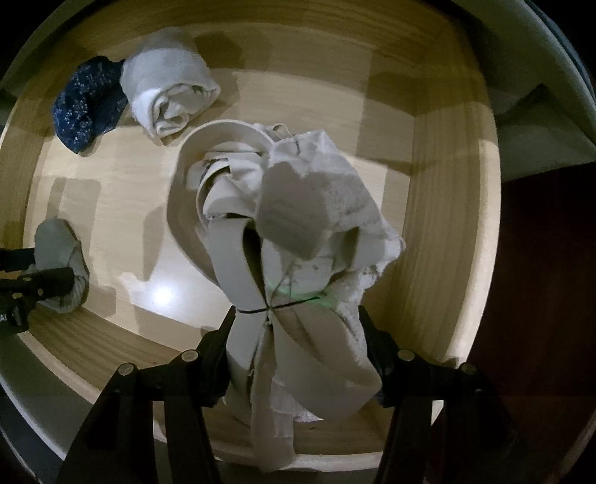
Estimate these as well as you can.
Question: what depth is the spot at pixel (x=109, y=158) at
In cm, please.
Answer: 11.6cm

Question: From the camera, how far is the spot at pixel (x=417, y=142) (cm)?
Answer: 12.5cm

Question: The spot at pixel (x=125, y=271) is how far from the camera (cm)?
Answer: 12.2cm

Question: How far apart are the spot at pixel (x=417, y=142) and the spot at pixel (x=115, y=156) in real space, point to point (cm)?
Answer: 21.2cm

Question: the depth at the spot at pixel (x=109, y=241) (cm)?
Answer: 11.9cm

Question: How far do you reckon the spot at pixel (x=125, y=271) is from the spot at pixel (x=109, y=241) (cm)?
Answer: 2.5cm

